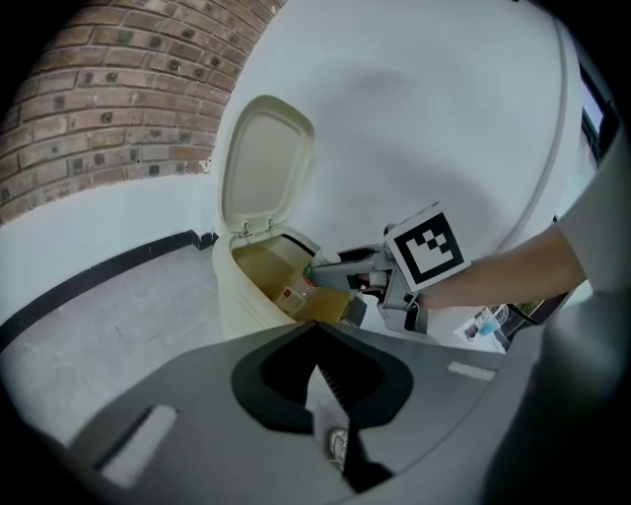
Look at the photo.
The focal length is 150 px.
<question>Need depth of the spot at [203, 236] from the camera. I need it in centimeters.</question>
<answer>60.1 cm</answer>
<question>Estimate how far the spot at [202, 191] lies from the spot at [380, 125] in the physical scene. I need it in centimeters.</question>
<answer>70.7 cm</answer>
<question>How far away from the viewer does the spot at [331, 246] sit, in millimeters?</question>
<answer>437 mm</answer>
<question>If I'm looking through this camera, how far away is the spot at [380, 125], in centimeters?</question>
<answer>27.6 cm</answer>
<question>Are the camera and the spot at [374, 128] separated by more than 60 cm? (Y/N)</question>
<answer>N</answer>
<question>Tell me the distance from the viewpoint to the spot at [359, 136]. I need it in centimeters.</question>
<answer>30.5 cm</answer>
